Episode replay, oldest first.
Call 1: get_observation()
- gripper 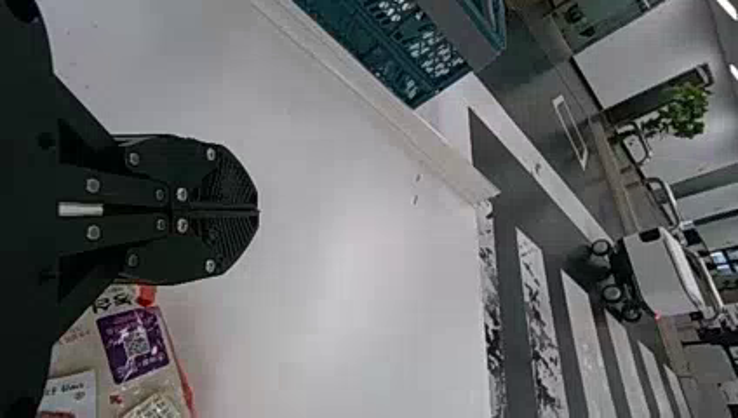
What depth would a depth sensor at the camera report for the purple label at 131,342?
Seen from the camera, the purple label at 131,342 lies at a depth of 202 mm.
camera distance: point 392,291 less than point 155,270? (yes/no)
No
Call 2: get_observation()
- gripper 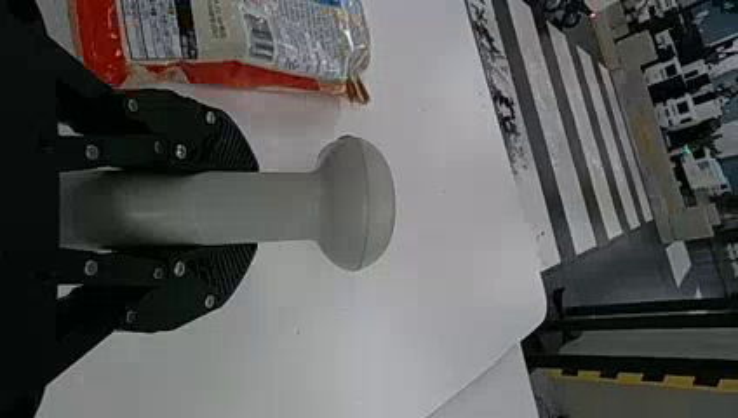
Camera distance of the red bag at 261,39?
The red bag at 261,39 has a depth from the camera of 243 mm.
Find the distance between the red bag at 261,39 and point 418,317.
The distance separating the red bag at 261,39 and point 418,317 is roughly 265 mm.
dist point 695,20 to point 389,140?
The distance from point 695,20 to point 389,140 is 10460 mm.
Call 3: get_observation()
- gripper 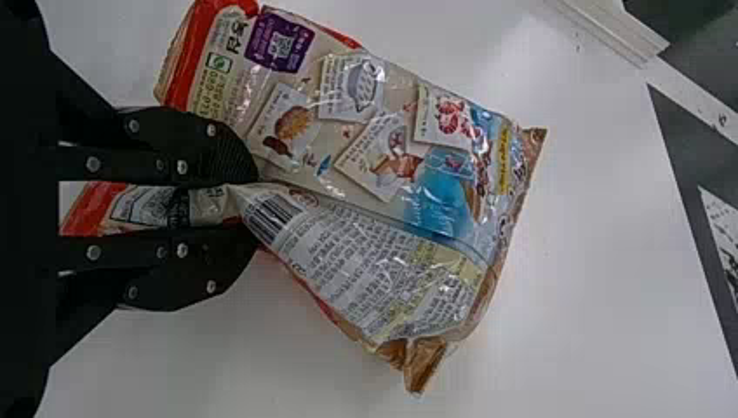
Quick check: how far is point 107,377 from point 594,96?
The actual distance between point 107,377 and point 594,96 is close to 521 mm.
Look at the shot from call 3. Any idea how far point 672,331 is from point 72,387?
Point 72,387 lies at a distance from point 672,331 of about 406 mm.
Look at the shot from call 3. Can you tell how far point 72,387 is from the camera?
The camera is separated from point 72,387 by 145 mm.
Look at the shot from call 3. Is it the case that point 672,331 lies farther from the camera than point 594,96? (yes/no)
No
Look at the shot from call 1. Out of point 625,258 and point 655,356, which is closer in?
Between point 655,356 and point 625,258, the nearer to the camera turns out to be point 625,258.
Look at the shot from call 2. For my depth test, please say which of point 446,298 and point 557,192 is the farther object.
Of the pair point 446,298 and point 557,192, the one farther out is point 557,192.
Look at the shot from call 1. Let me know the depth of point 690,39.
The camera depth at point 690,39 is 8174 mm.
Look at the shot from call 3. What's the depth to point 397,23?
Point 397,23 lies at roughly 347 mm from the camera.
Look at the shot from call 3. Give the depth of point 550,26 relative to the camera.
The distance between the lens and point 550,26 is 489 mm.
